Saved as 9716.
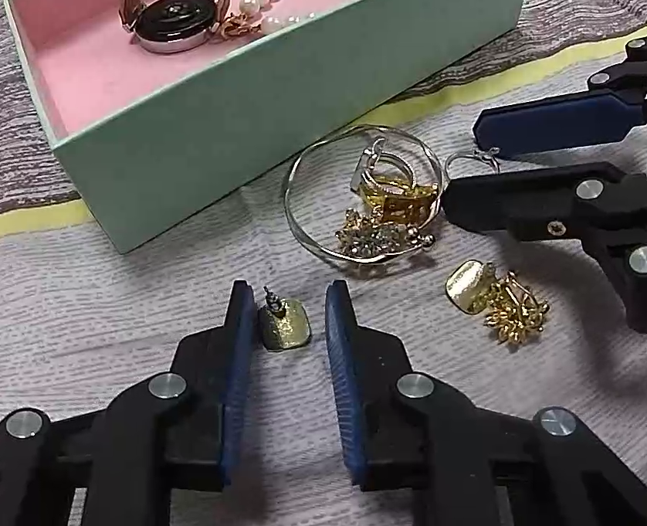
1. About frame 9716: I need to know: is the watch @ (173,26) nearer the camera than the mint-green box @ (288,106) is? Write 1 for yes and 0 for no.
0
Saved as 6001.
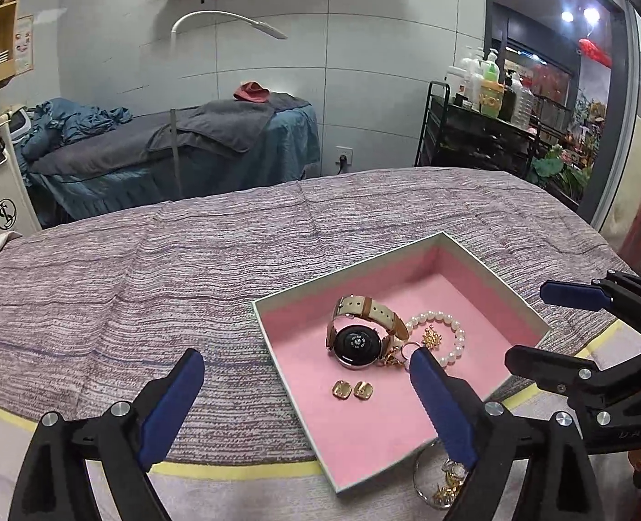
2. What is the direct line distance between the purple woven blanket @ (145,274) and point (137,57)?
71.9 inches.
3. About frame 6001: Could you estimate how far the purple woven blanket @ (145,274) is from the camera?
11.1 inches.
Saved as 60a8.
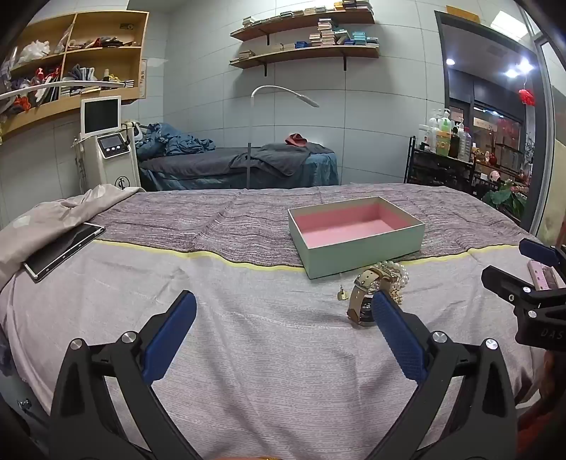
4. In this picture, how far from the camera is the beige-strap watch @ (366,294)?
7.5 inches.
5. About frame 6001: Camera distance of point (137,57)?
44.9 inches.
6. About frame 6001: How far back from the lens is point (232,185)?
32.5 inches.
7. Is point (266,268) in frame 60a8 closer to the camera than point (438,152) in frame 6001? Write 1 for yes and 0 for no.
1
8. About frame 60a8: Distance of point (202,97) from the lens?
74.8 inches.
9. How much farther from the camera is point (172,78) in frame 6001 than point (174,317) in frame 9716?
43.5 inches.
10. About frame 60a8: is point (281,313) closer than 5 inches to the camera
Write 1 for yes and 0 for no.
0
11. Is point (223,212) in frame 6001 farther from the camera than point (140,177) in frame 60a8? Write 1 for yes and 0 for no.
0
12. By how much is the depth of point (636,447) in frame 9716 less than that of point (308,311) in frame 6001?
5.5 inches.
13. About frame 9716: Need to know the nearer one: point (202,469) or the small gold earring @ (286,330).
Point (202,469).
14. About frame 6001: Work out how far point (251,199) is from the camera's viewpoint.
16.7 inches.
